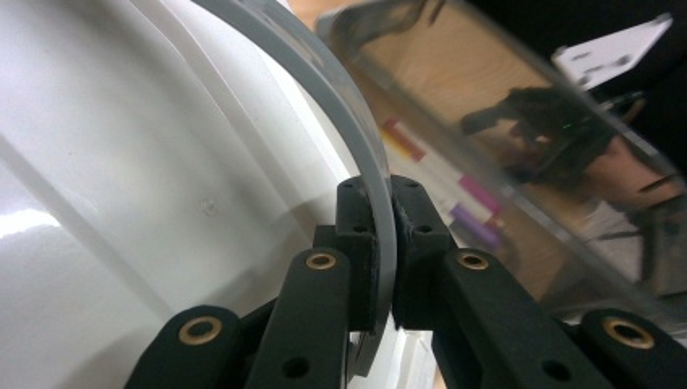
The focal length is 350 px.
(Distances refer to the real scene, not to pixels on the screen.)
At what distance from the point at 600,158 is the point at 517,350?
1.170 ft

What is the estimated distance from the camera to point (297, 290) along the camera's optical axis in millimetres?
65

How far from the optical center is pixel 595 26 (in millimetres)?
934

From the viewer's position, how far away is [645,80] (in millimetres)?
952

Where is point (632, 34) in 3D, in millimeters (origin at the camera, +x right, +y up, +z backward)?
(238, 132, -288)

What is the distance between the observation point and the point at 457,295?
0.068 meters

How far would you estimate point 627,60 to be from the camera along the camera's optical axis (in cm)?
28.2

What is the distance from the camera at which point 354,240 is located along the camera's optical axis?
0.269 feet

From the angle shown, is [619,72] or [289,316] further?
[619,72]

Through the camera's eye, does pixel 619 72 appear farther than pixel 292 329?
Yes

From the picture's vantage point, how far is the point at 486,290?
6.6 centimetres

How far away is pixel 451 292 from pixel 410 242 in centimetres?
1.5

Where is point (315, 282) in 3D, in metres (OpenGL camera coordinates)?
(-0.005, -0.017, -0.067)

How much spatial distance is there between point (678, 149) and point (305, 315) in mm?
1372

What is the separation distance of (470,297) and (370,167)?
0.113 feet

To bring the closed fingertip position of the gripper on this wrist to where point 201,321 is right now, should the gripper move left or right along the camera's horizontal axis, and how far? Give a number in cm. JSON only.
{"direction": "left", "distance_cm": 3.4}

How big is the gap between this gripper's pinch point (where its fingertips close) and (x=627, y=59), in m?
0.302

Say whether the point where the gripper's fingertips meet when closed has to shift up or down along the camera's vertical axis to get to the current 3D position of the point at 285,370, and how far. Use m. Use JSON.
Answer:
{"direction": "down", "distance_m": 0.017}

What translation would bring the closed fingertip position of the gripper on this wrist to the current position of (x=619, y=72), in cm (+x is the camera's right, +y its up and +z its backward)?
(21.5, 10.7, -17.0)

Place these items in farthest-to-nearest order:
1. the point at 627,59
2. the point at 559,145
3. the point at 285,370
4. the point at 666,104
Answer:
the point at 666,104
the point at 559,145
the point at 627,59
the point at 285,370

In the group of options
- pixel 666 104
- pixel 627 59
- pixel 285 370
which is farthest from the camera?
pixel 666 104

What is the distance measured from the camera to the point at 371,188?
82 mm

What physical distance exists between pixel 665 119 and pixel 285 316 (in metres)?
1.326

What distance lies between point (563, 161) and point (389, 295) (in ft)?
1.067

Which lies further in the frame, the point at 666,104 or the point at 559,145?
the point at 666,104

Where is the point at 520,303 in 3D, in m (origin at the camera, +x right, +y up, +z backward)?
(0.032, -0.020, -0.063)

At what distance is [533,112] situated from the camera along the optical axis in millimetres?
357
